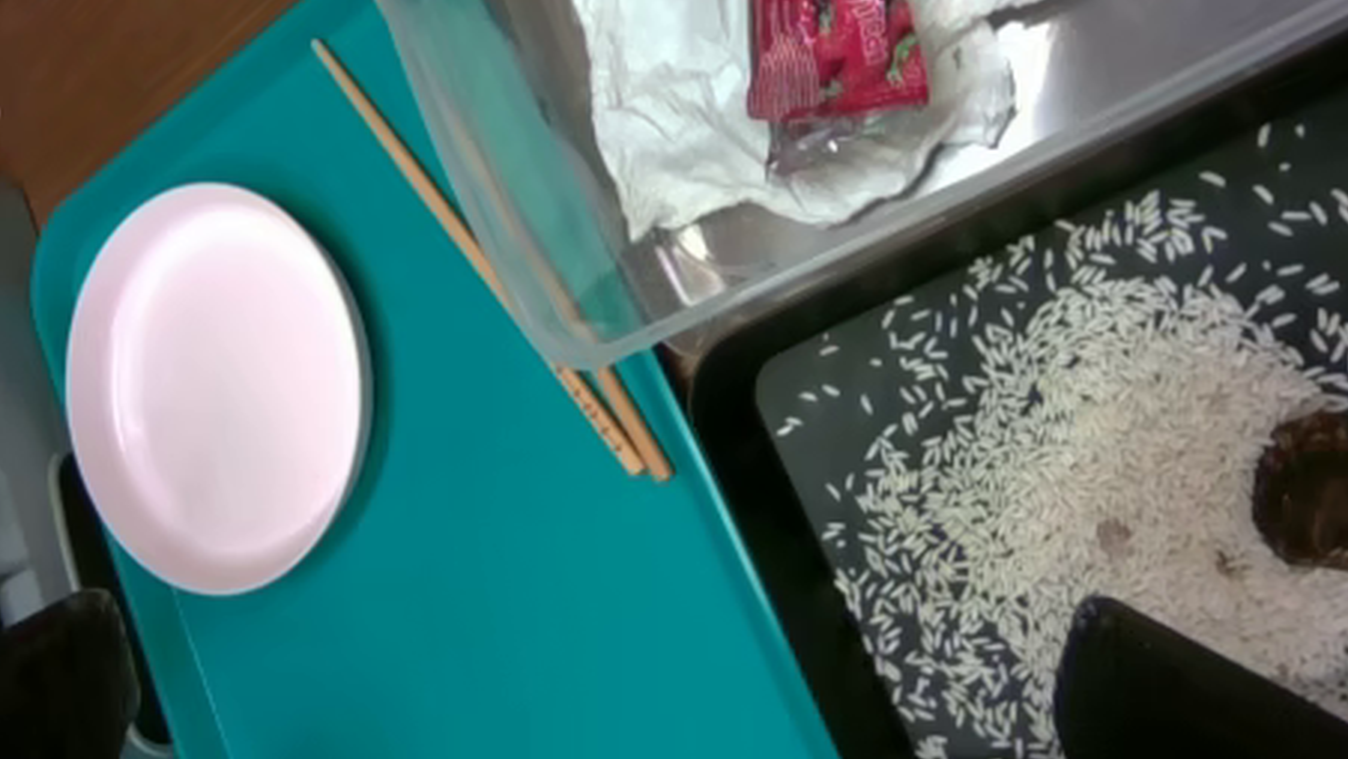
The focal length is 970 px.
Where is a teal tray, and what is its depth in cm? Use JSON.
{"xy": [509, 667], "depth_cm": 39.1}
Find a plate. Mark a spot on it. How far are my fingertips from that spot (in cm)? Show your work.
Where the fingertips would meet: at (587, 647), depth ≈ 9.5 cm
Plate: at (216, 345), depth ≈ 45.7 cm
Ahead = object depth − fingertip depth = 45.7 − 9.5 = 36.2 cm
Right of the fingertips ≈ -17.6 cm
Down from the fingertips ≈ -0.9 cm
Distance = √(ahead² + right² + down²) = √(36.2² + (-17.6)² + (-0.9)²) = 40.3 cm
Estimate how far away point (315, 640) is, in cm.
43.6
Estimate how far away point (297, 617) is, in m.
0.441
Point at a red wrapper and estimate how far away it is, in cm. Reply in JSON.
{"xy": [832, 22], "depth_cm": 29.2}
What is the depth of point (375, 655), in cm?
42.0
